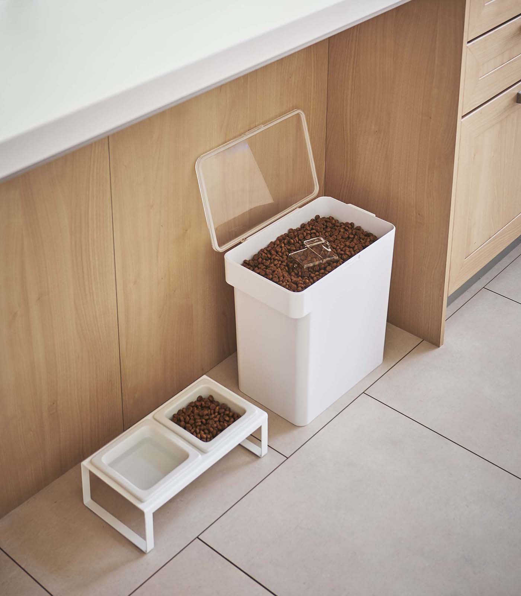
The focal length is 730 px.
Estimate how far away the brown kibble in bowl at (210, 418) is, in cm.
170.4
